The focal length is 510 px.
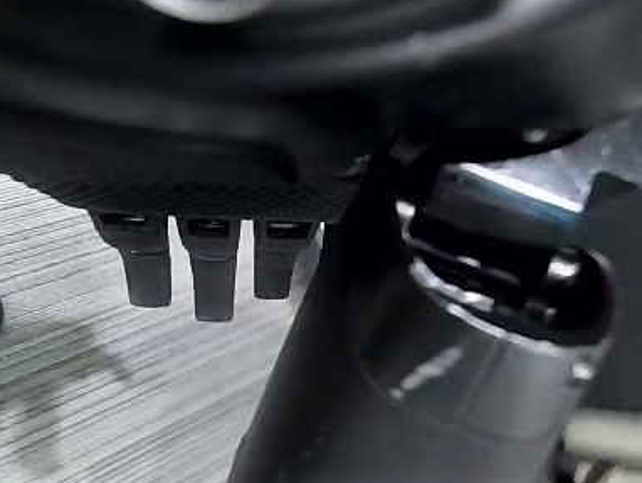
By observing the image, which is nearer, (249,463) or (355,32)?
(355,32)

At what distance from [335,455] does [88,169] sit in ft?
0.16

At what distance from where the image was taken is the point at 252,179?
0.07 metres

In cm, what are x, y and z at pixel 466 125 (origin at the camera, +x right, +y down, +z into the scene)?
(1.5, -1.2, 5.7)

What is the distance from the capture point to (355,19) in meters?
0.05

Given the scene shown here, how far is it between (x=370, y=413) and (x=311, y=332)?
0.54 inches

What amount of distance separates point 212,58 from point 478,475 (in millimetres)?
55

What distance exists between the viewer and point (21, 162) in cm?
6.6

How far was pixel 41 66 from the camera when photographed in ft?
0.17

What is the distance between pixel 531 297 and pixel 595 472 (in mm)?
987

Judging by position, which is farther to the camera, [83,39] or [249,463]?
[249,463]

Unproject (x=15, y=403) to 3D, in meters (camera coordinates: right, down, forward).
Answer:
(-0.348, 0.183, 0.539)

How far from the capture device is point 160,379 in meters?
0.63

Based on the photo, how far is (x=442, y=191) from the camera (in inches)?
2.35

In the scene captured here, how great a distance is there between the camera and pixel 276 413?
0.234ft

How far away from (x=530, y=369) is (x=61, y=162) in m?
0.06

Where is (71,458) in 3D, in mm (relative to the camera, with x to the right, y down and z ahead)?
(-297, 257, 559)

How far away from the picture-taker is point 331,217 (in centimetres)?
8.0

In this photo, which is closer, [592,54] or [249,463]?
[592,54]

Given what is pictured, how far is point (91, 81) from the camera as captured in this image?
0.05 m

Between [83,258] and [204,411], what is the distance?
253 mm
